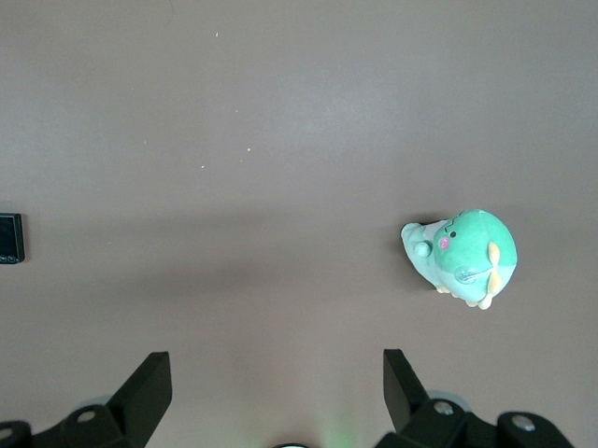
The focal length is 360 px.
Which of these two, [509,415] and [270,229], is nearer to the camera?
[509,415]

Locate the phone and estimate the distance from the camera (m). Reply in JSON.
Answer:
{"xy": [10, 239], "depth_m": 0.586}

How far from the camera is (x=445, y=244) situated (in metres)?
0.484

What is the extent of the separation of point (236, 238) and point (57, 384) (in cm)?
42.9

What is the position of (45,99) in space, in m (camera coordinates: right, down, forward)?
(-0.402, -0.198, 0.562)

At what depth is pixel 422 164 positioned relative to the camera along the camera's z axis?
0.604 m

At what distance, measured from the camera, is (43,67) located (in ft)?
1.815

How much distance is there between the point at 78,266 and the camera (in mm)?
613

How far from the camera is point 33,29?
1.782 ft

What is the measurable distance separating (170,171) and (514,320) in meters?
0.668

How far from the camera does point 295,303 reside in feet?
2.102

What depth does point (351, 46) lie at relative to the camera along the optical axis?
56.5 centimetres

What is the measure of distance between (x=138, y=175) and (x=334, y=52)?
0.372m

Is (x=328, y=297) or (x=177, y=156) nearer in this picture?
(x=177, y=156)

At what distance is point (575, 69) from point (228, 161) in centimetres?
58.5

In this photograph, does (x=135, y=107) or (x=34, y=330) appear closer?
(x=135, y=107)

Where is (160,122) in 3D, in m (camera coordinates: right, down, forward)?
(-0.225, -0.164, 0.575)

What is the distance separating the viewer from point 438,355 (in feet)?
2.201
